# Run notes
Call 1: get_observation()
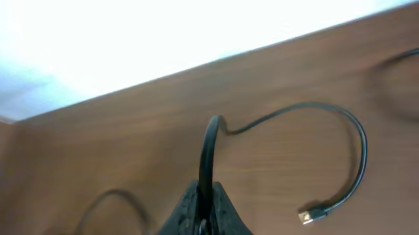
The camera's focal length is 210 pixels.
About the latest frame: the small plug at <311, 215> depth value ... 27.1 centimeters
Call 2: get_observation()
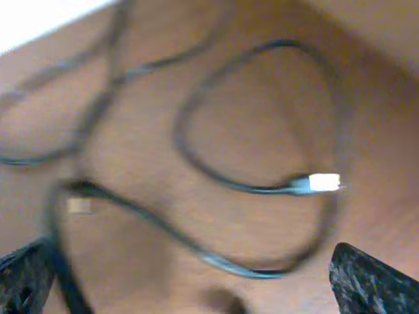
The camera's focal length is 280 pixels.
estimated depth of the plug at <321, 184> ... 23.7 centimeters
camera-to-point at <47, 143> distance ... 27.0 centimeters
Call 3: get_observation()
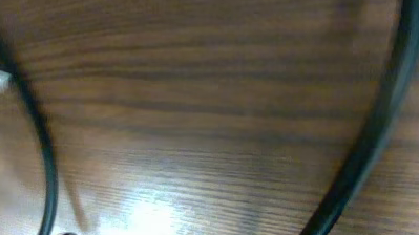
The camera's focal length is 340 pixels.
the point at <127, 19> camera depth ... 12.6 centimeters
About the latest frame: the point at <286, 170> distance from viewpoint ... 11.0 centimeters
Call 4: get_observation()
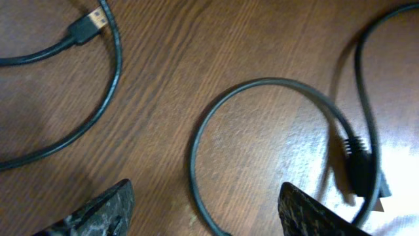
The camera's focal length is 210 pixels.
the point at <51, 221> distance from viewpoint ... 14.1 centimeters
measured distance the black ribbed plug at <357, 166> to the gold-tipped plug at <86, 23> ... 22.9 centimeters
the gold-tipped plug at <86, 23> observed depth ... 16.2 centimeters
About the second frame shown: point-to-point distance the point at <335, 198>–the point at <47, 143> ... 26.8 centimeters
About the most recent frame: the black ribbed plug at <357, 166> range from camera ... 15.3 centimeters
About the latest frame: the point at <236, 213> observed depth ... 15.0 centimeters
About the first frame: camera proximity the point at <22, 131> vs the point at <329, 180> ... The point at <329, 180>
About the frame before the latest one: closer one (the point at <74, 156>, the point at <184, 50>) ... The point at <184, 50>
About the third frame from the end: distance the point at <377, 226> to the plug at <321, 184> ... 5.0 centimeters
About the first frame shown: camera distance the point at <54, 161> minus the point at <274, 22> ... 28.3 centimeters
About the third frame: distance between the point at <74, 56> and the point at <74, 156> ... 4.8 centimeters
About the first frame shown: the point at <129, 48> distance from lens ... 45.8 centimeters
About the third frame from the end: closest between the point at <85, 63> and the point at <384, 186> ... The point at <384, 186>
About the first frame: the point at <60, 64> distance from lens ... 53.0 centimeters
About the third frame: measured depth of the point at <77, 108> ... 15.3 centimeters
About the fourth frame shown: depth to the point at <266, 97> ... 16.9 centimeters
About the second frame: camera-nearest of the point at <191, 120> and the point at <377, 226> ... The point at <377, 226>
